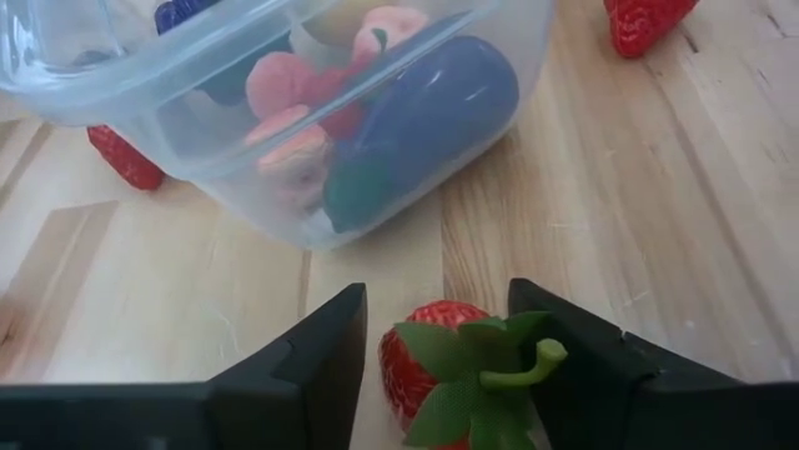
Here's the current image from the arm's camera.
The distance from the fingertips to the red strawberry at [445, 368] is 0.030 m.
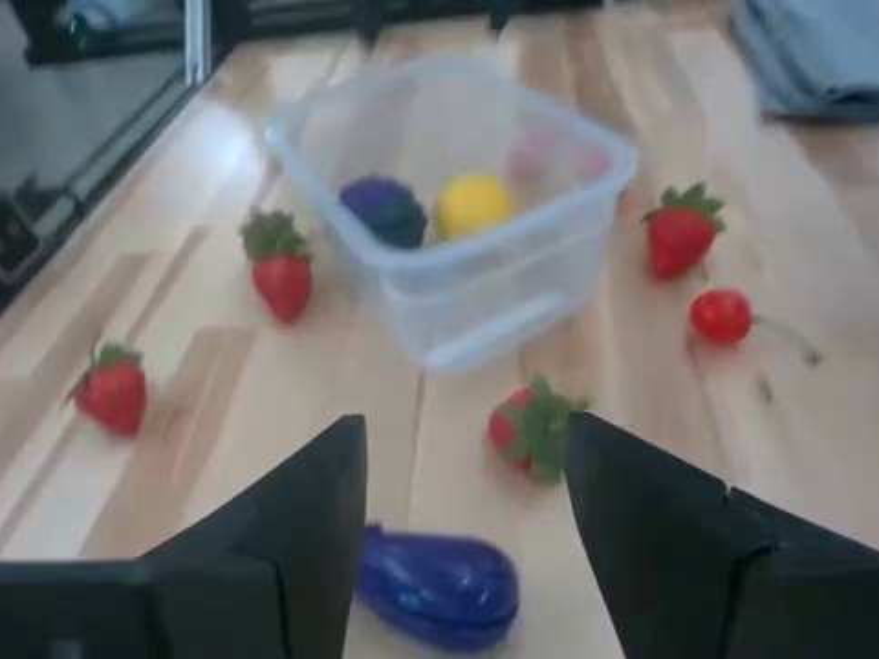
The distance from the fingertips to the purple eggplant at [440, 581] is 0.089 m.
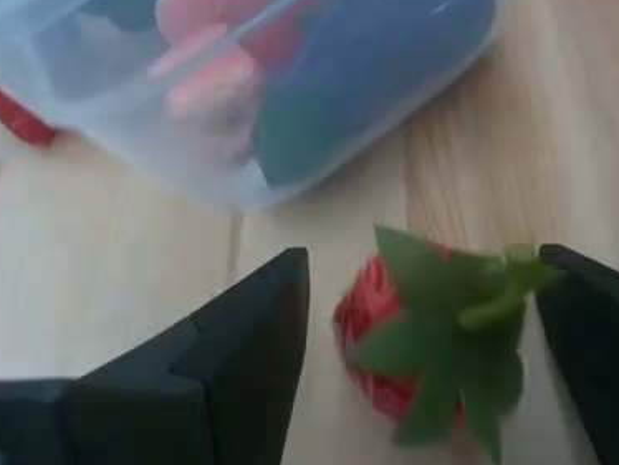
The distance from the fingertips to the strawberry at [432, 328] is 0.024 m.
